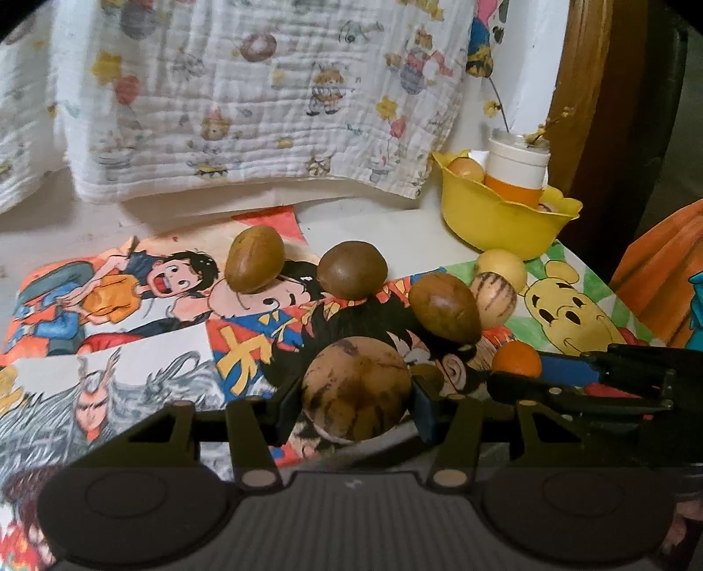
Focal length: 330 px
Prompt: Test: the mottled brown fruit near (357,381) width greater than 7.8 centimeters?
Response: No.

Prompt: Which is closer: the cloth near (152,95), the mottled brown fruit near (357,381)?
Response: The mottled brown fruit.

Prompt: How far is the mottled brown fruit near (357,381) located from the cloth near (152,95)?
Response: About 28.2 centimeters.

